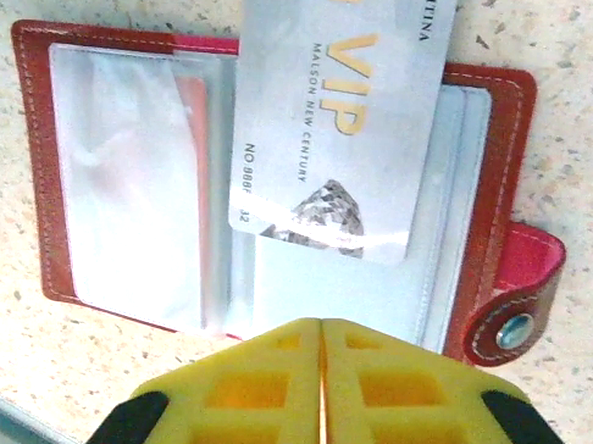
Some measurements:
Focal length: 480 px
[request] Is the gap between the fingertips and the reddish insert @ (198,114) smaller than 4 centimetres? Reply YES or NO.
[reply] NO
